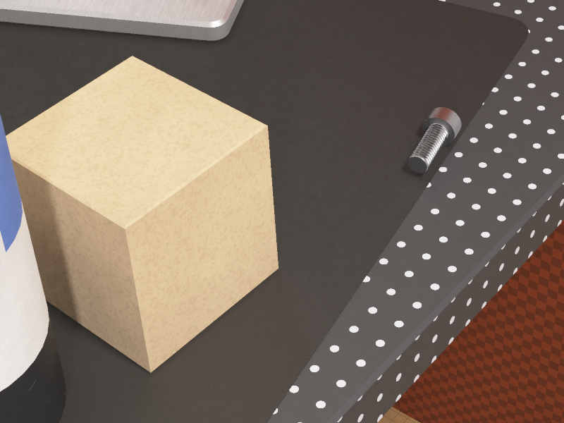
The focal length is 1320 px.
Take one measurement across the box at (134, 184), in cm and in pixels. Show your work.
Physical size ≈ 10.5 cm
Endpoints: (64, 99), (232, 305)
Size in pixels = √((232 − 64)² + (305 − 99)²) = 266 px
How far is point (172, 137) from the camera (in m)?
0.50
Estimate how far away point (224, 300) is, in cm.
52.8
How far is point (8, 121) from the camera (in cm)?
63.5
